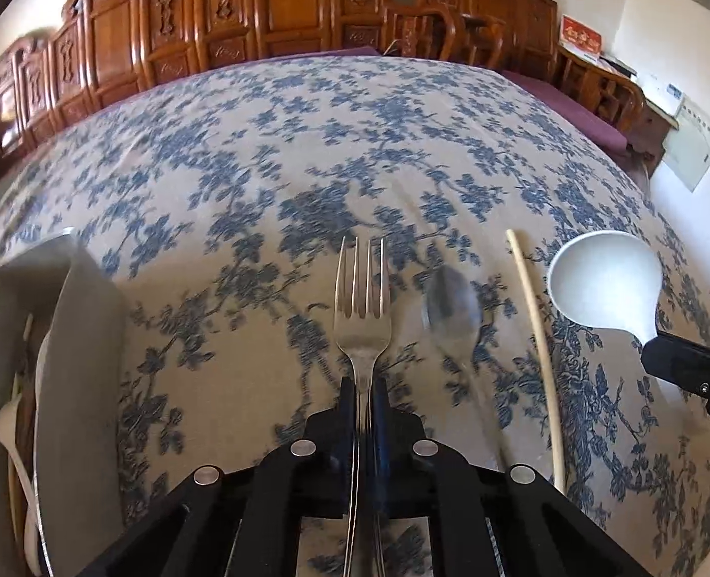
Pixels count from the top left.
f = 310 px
distance camera the surface at (538, 391)
A. 5 inches
B. 2 inches
C. 9 inches
D. 3 inches
A.
From the camera's point of view, which is nearer: the surface at (598, 463) or the surface at (341, 212)?
A. the surface at (341, 212)
B. the surface at (598, 463)
B.
Depth ordering question: the surface at (413, 306) in front of the surface at (499, 447) relative to the camera?
A. Yes
B. No
B.
